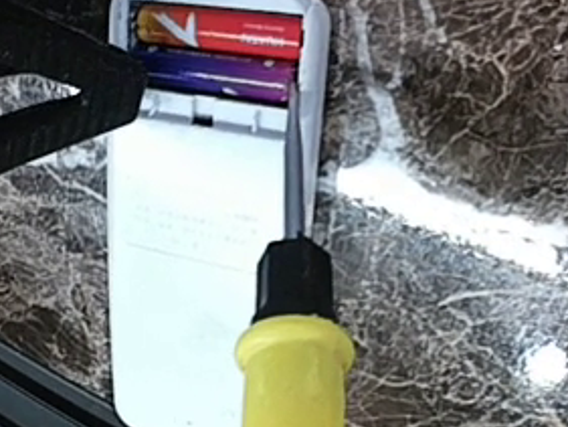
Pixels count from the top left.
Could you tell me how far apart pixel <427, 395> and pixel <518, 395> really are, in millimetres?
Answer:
25 mm
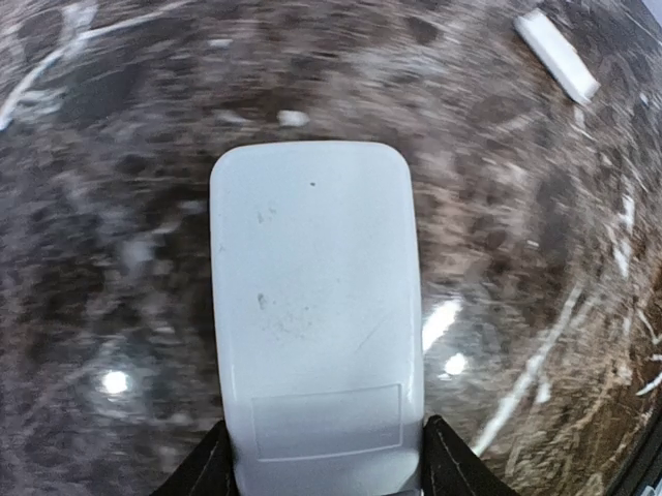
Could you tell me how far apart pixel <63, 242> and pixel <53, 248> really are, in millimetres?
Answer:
5 mm
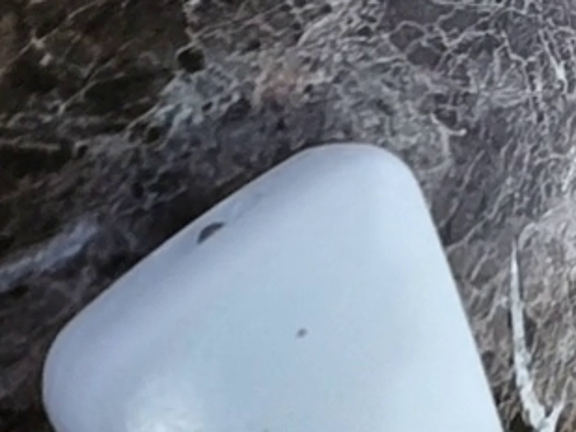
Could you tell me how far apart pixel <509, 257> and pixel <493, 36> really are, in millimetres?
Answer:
42 mm
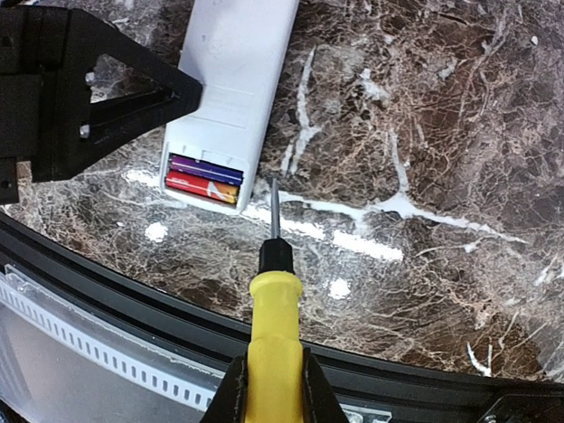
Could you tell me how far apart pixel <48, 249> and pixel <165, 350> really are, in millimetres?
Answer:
139 mm
